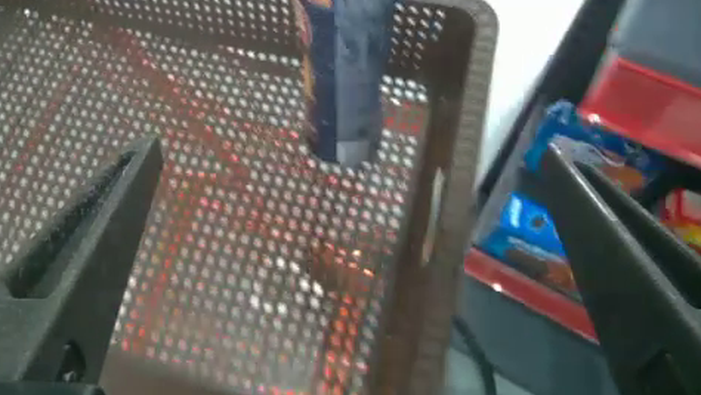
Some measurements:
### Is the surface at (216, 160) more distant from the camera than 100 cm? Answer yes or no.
No

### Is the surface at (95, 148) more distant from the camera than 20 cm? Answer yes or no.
Yes

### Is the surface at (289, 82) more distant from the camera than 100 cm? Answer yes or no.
No

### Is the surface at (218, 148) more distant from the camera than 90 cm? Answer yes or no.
No

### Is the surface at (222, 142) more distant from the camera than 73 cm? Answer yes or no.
No

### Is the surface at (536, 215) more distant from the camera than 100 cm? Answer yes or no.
No

